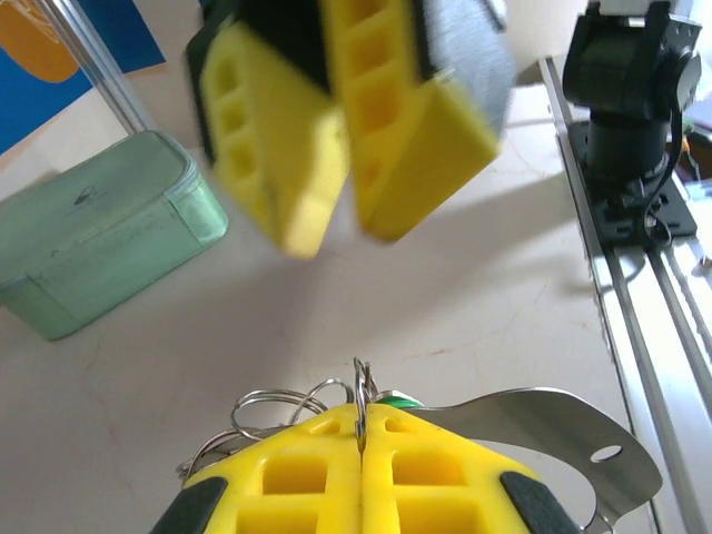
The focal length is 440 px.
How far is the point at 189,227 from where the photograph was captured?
0.51 meters

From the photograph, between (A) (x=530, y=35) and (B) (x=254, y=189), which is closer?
(B) (x=254, y=189)

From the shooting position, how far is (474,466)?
6.7 centimetres

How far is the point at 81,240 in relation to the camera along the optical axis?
1.490ft

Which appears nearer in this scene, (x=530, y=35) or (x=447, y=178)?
(x=447, y=178)

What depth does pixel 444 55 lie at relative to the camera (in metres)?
0.09

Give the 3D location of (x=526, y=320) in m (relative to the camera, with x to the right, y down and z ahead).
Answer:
(0.131, 0.042, 0.336)

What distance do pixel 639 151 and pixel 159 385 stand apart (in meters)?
0.47

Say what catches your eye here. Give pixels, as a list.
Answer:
- keyring (359, 381)

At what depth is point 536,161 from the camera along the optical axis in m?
0.47

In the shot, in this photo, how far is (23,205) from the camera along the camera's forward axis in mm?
557

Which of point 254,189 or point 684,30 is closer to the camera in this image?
point 254,189

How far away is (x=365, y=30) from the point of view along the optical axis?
93mm

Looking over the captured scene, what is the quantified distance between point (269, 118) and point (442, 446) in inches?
3.57

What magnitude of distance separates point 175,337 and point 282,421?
0.17m

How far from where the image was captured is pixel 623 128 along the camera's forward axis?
14.20 inches

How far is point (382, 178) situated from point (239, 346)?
1.115 feet

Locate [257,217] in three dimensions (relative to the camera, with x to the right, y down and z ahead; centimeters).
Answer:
(-2.7, -1.3, 11.9)
